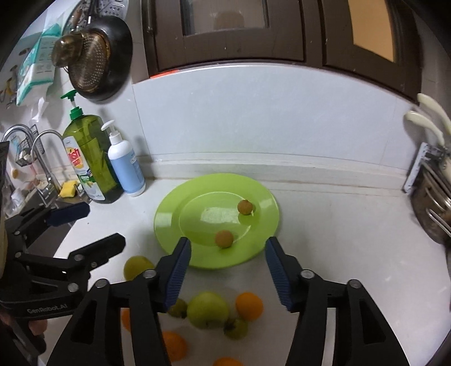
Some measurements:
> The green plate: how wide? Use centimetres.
I'd put it at 21.2 cm.
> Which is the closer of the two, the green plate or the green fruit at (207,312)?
The green fruit is nearer.
